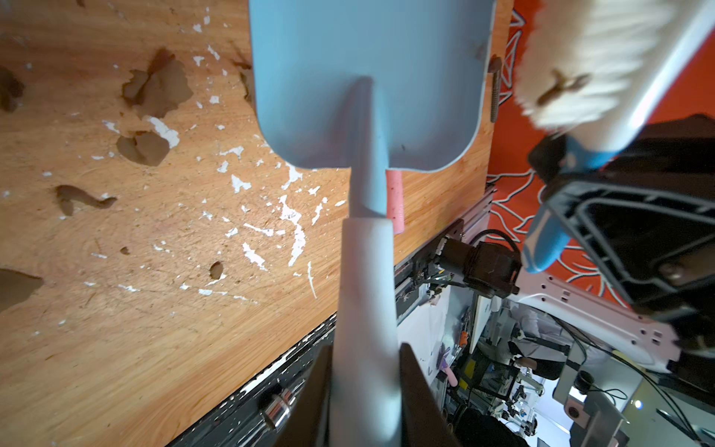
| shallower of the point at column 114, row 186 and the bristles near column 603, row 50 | The bristles near column 603, row 50 |
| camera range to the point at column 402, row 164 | 11.3 centimeters |
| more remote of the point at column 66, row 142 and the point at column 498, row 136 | The point at column 498, row 136 |
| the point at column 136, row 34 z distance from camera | 14.0 centimeters |
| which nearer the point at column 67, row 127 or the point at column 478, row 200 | The point at column 67, row 127 |
